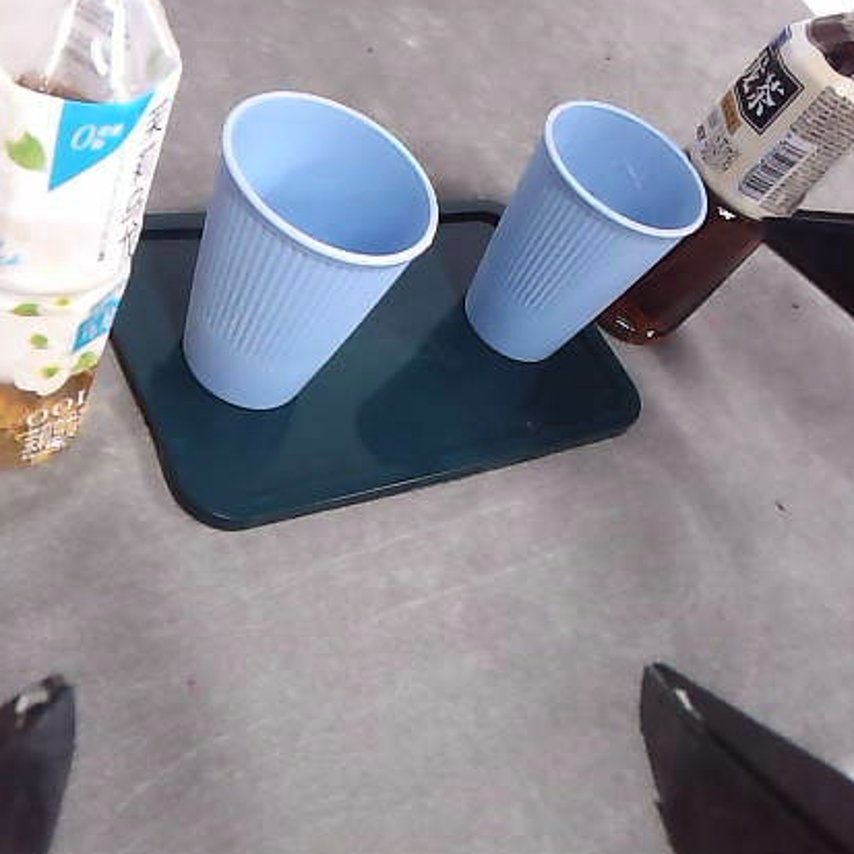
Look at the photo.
Q: So is the blue cup at (582, 259) closer to the fingertips, or the bottle at (821, 83)?
a. the bottle b. the blue cup
A: b
Q: What's the lateral misalignment of the tray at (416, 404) relative to the jaws?
a. 2.5 centimeters right b. 2.5 centimeters left
A: a
Q: how far is the tray in front of gripper along the direction its pointing
a. 6.8 centimeters b. 69.4 centimeters c. 32.1 centimeters d. 14.8 centimeters
A: c
